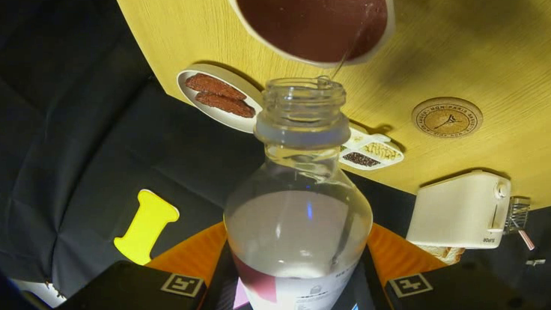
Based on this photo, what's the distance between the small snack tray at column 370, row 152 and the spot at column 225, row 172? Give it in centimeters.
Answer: 44.6
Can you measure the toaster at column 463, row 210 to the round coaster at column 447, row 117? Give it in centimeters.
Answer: 20.0
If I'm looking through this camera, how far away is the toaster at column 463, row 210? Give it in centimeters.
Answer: 30.9
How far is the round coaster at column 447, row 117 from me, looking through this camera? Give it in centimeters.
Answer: 24.3
